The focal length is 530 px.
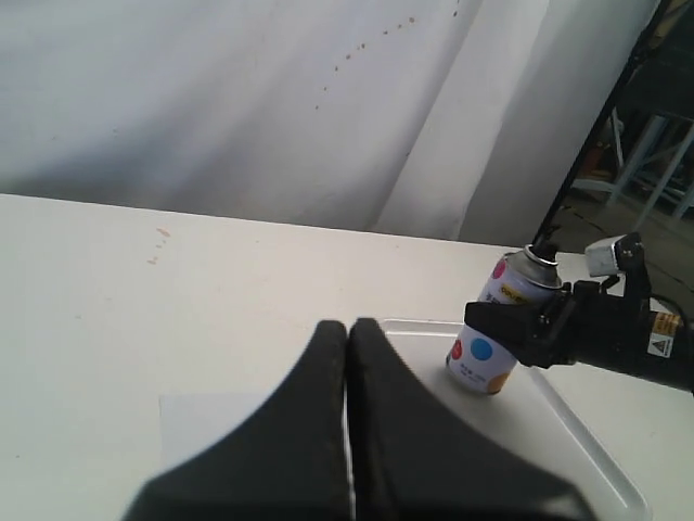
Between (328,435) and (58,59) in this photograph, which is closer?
(328,435)

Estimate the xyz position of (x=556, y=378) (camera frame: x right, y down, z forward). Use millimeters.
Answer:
(243, 163, 619)

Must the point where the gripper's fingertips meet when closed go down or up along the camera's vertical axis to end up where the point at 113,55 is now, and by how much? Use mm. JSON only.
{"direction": "up", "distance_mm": 265}

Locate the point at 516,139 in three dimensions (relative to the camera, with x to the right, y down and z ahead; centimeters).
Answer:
(32.5, -18.4, 101.7)

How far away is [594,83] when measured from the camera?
101.7cm

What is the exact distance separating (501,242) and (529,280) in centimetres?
72.6

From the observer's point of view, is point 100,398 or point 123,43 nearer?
point 100,398

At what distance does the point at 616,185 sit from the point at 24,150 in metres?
3.792

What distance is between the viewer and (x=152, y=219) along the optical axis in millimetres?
670

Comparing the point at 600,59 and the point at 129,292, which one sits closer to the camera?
the point at 129,292

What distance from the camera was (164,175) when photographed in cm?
80.2

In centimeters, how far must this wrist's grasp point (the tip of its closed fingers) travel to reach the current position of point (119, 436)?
34.1

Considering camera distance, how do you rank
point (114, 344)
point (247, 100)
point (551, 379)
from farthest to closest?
point (247, 100), point (551, 379), point (114, 344)

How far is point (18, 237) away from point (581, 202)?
3365 mm

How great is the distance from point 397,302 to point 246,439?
0.601m

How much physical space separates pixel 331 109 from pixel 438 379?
1.567 feet

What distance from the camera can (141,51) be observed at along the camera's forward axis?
707 mm

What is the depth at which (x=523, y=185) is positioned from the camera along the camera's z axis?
109.2 cm

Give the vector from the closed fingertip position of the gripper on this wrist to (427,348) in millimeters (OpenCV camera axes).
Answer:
(89, 93, 472)

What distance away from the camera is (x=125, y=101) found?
73.1cm

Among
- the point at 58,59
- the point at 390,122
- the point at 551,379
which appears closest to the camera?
the point at 551,379

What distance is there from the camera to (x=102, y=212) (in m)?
0.652

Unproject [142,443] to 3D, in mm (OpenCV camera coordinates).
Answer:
(-149, 152, 395)

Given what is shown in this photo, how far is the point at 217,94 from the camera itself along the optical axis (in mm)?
772

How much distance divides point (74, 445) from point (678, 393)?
668 mm

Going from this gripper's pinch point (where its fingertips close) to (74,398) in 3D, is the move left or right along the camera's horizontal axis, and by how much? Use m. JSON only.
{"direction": "left", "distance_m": 0.209}

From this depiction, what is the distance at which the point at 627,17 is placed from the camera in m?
0.962
